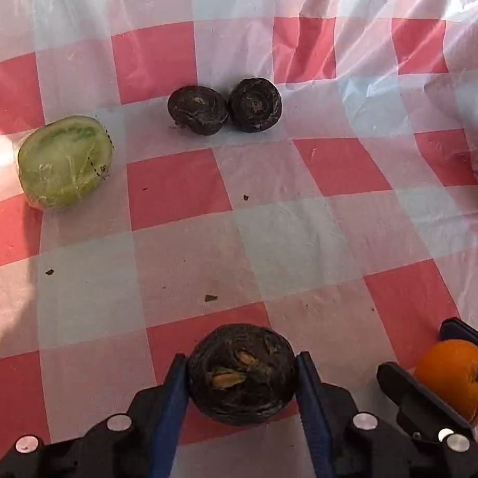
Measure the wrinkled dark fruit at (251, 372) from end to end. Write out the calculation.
Physical span ≈ 3.8 cm
Opposite edges: (189, 378), (296, 369)
Apparent span = sqrt((296 - 189)^2 + (378 - 369)^2) = 107 px
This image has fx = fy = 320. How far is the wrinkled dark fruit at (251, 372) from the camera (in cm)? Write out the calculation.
Distance from the camera = focal length * physical span / apparent span = 320 * 3.8 / 107 = 11.4 cm
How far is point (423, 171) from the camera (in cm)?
21.2
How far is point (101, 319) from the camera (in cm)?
14.2
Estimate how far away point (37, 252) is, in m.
0.154
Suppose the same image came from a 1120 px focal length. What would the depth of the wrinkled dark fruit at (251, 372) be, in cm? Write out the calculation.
Distance from the camera = focal length * physical span / apparent span = 1120 * 3.8 / 107 = 39.8 cm
